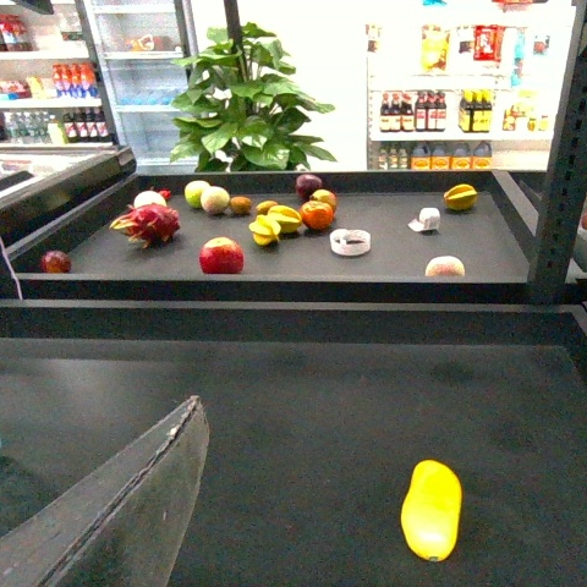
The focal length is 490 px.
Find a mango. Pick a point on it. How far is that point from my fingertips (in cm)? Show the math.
Where the fingertips would meet: pixel (394, 408), depth ≈ 10.0 cm
Mango: pixel (432, 509), depth ≈ 50.8 cm
Forward = object depth - fingertip depth = 50.8 - 10.0 = 40.8 cm
Right of the fingertips ≈ 7.1 cm
Down from the fingertips ≈ 19.8 cm
Total distance = √(forward² + right² + down²) = √(40.8² + 7.1² + 19.8²) = 45.9 cm
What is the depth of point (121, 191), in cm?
140.9
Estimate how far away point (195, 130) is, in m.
2.117
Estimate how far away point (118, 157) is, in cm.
143.4
